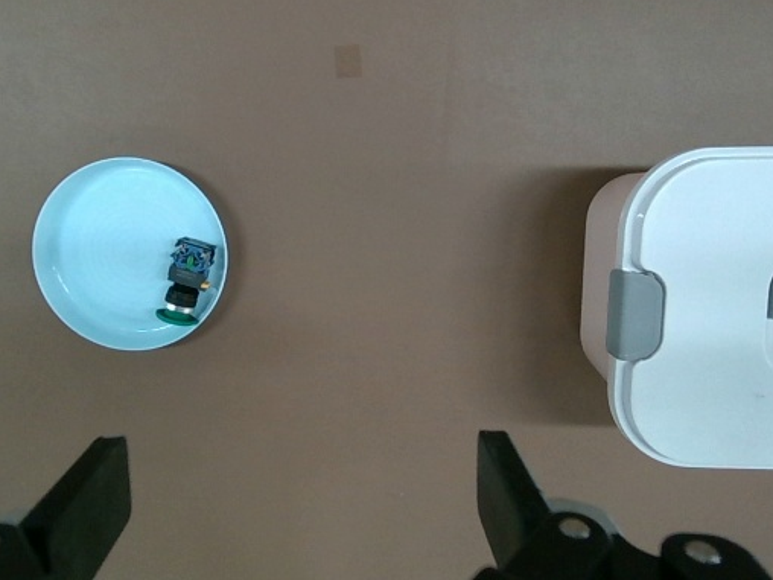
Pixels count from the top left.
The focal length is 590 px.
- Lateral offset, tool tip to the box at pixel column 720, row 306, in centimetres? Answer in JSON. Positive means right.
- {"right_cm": 27.9}
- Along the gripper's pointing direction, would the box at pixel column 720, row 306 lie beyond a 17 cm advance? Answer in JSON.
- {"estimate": true}
